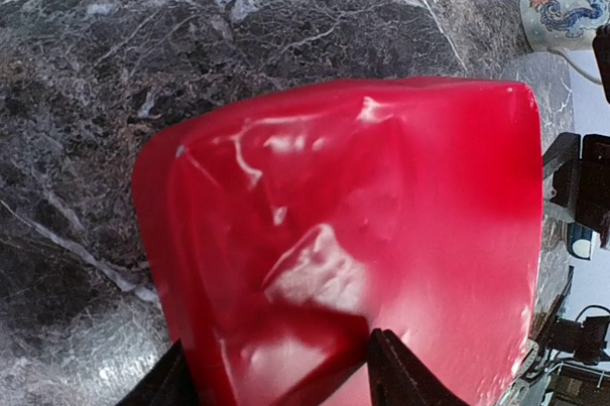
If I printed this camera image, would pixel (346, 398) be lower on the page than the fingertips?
yes
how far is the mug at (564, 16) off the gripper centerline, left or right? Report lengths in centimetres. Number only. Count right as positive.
32.0
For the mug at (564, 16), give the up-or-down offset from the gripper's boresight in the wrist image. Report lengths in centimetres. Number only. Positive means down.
-13.2
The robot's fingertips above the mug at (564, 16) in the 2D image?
no
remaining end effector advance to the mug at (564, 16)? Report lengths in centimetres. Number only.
25.8
